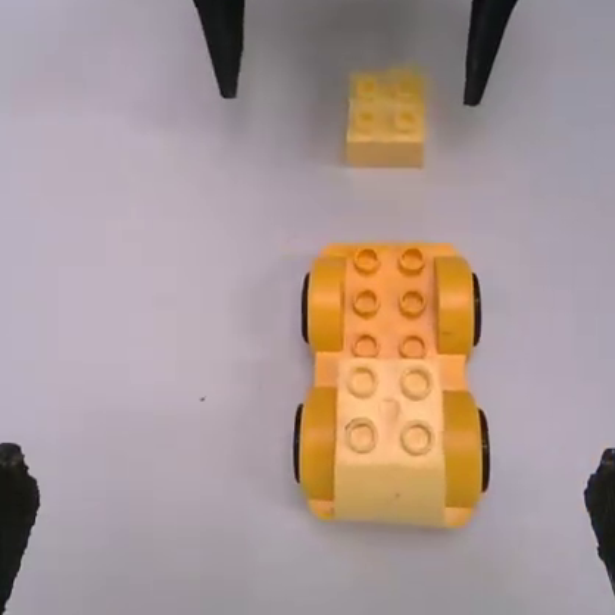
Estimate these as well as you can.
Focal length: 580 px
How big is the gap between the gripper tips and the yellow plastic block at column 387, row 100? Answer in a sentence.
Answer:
The gap from the gripper tips to the yellow plastic block at column 387, row 100 is around 17.8 centimetres.
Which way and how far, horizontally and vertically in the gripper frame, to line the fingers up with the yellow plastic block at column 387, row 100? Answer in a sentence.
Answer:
Aligning the claw with the yellow plastic block at column 387, row 100 in the gripper's frame takes 3.3 centimetres to the right and 3.2 centimetres up.
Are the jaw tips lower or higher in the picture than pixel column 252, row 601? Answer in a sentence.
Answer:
The jaw tips are higher in the picture.
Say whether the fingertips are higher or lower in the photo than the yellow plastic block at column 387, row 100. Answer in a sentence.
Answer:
The fingertips are lower in the photo.
